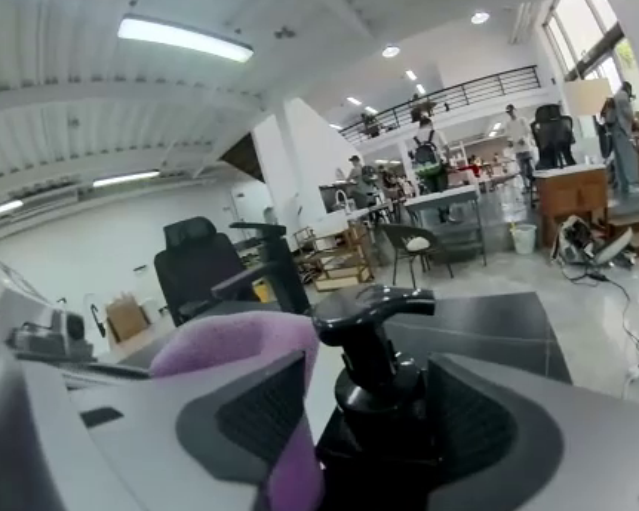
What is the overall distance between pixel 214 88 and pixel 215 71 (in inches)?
13.22

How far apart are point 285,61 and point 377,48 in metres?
1.155

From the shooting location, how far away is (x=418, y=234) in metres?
1.719

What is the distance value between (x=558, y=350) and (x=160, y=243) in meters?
5.993

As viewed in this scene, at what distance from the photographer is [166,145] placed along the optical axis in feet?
11.617

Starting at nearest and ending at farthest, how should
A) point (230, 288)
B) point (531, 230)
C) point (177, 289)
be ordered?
1. point (230, 288)
2. point (177, 289)
3. point (531, 230)

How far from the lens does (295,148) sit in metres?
2.996

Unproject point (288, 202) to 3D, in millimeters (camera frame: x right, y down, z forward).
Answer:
(-572, -953, 4004)

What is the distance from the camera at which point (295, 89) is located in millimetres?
2674

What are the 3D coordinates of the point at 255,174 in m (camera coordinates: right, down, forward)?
(-1.559, -1.920, 5.188)

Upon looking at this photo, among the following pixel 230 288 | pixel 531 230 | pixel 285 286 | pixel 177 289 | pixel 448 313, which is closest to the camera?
pixel 448 313

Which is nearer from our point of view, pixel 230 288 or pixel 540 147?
pixel 230 288

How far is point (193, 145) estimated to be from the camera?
397.1cm

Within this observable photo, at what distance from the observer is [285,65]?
2409mm

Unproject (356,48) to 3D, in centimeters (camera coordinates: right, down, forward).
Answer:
(33.8, -247.3, 205.1)

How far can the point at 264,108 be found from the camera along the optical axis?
306.6 centimetres

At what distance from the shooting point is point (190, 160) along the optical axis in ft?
13.843

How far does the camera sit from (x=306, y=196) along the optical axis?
317.6cm

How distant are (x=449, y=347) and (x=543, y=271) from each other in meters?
1.953

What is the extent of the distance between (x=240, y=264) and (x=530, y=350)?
163.8cm

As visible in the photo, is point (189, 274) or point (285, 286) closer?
point (285, 286)

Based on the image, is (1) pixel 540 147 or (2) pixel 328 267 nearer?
(1) pixel 540 147

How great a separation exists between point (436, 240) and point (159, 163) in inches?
179.75
